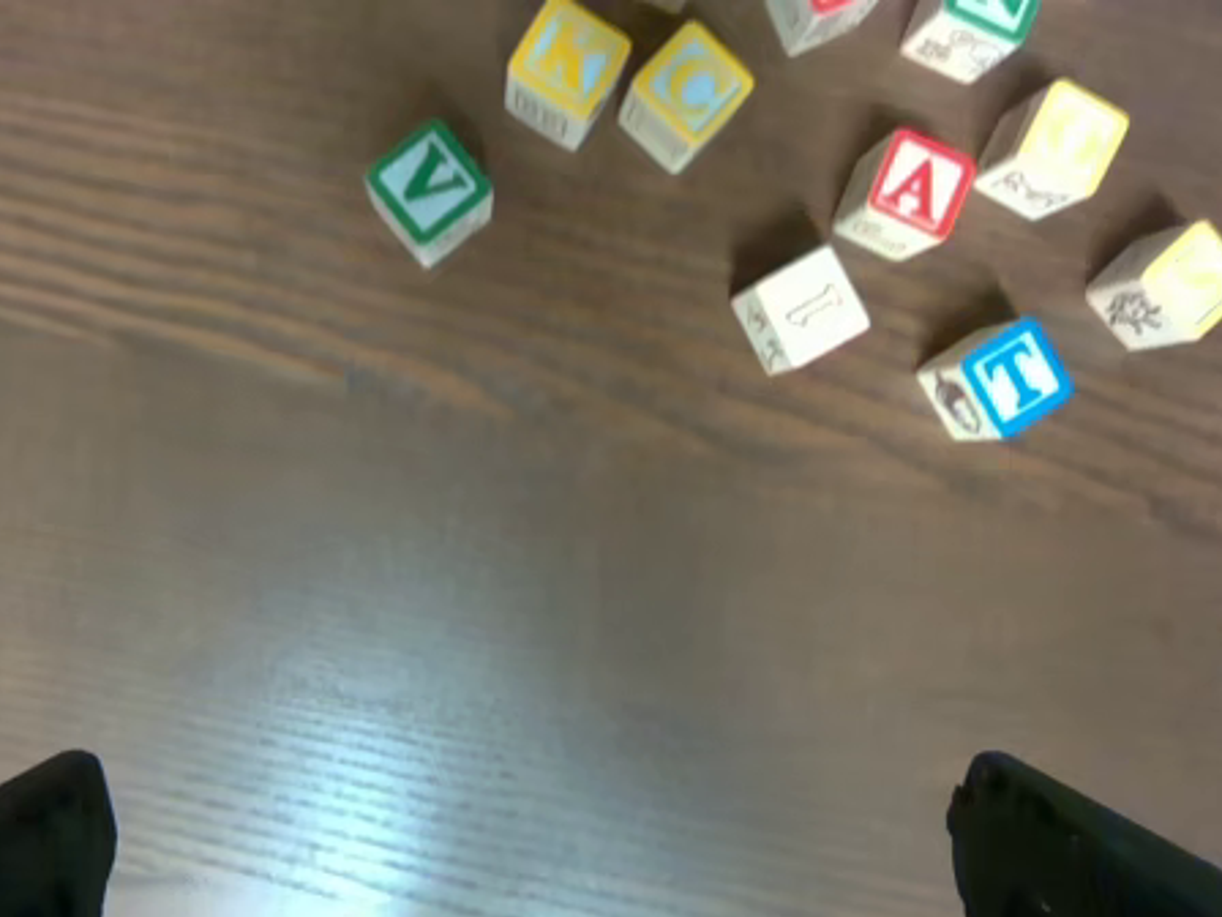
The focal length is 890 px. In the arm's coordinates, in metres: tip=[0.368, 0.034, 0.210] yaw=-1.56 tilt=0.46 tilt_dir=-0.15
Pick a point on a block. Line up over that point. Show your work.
Block: at (691, 91)
Going straight down, the gripper lands at: (473, 583)
Gap right in the image ≈ 0.067 m
Gap up in the image ≈ 0.160 m
Image right, in the arm's axes = (cos(yaw), sin(yaw)) = (cos(-1.56), sin(-1.56)) = (0.011, -1.000)
Image up, in the arm's axes = (-sin(yaw), cos(yaw)) = (1.000, 0.011)
Move = gap right · image right + gap up · image up = 0.067 · (0.011, -1.000) + 0.160 · (1.000, 0.011) = (0.161, -0.065) m
New position = tip + move = (0.368, 0.034) + (0.161, -0.065) = (0.529, -0.031) m
Length of the move = √(0.161² + (-0.065)²) = 0.174 m
Already lined up (within 0.02 m)? 0.174 ≥ 0.02, so no
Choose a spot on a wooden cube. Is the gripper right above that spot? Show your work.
Wooden cube: at (909, 186)
Going straight down, the gripper lands at: (473, 583)
Gap right in the image ≈ 0.139 m
Gap up in the image ≈ 0.133 m
Image right, in the arm's axes = (cos(yaw), sin(yaw)) = (cos(-1.56), sin(-1.56)) = (0.011, -1.000)
Image up, in the arm's axes = (-sin(yaw), cos(yaw)) = (1.000, 0.011)
Move = gap right · image right + gap up · image up = 0.139 · (0.011, -1.000) + 0.133 · (1.000, 0.011) = (0.135, -0.138) m
New position = tip + move = (0.368, 0.034) + (0.135, -0.138) = (0.503, -0.104) m
Length of the move = √(0.135² + (-0.138)²) = 0.193 m
Lined up (within 0.02 m)? 0.193 ≥ 0.02, so no
